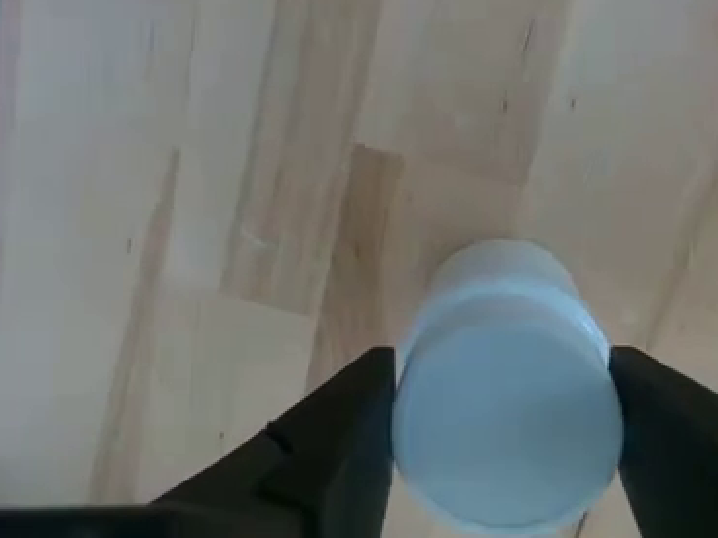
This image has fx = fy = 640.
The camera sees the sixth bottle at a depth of 97 millimetres.
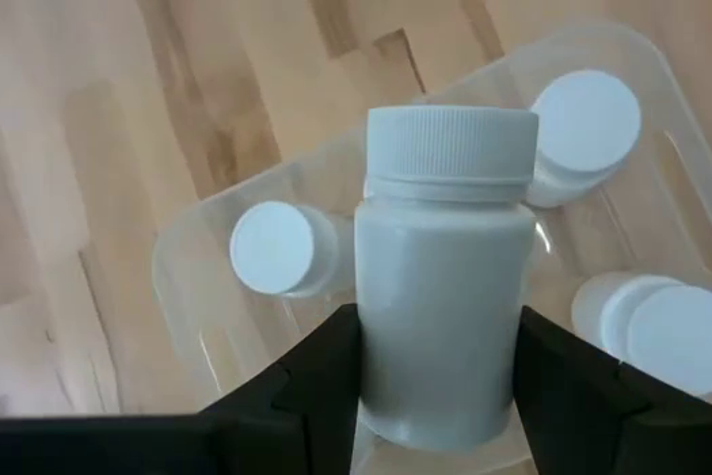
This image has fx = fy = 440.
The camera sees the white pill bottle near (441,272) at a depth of 82 millimetres.
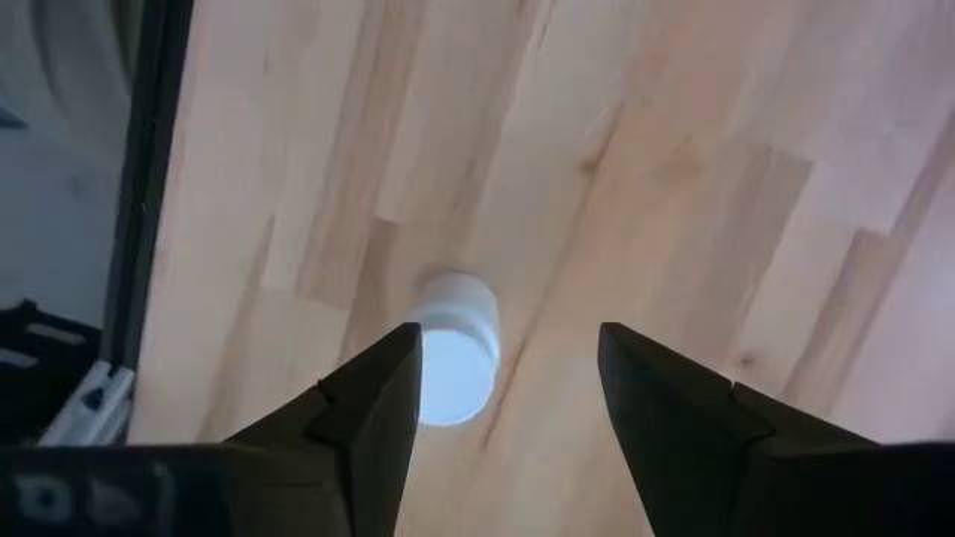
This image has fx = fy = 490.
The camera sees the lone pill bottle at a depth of 162 millimetres.
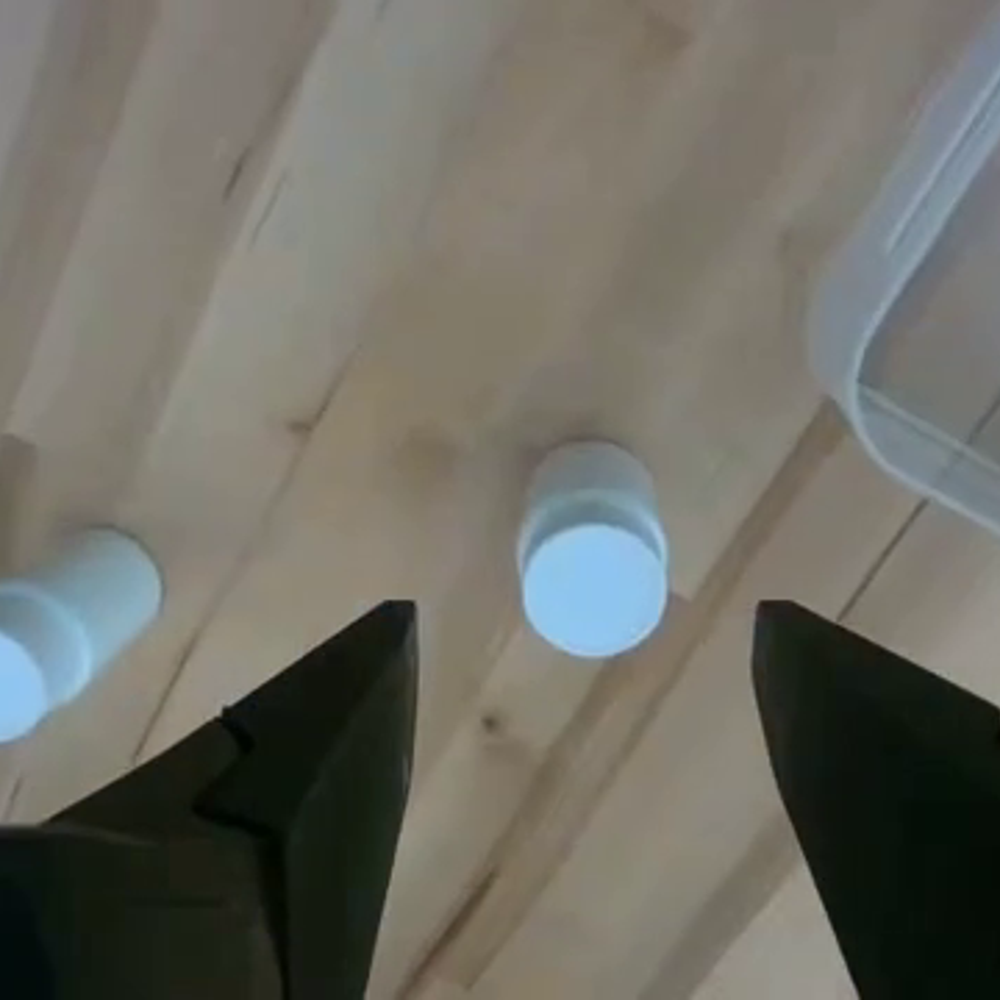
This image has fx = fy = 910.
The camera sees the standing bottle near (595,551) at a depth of 219 millimetres.
